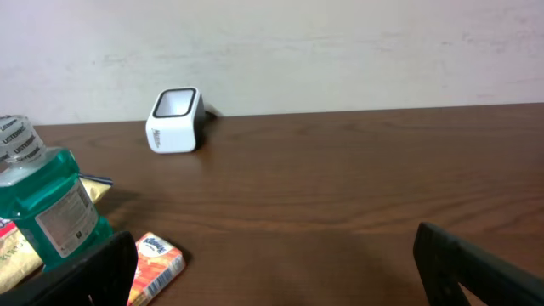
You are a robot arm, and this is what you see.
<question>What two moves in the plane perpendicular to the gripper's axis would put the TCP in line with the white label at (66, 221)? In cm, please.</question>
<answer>19.6 cm to the left / 9.9 cm down</answer>
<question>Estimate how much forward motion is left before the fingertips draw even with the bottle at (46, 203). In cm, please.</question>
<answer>12.9 cm</answer>
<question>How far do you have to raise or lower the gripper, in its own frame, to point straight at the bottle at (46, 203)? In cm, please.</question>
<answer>7.2 cm down</answer>
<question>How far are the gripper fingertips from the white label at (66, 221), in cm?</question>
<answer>25.9 cm</answer>
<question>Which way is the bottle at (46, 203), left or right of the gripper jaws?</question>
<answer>left</answer>
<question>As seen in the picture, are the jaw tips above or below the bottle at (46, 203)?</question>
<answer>below</answer>
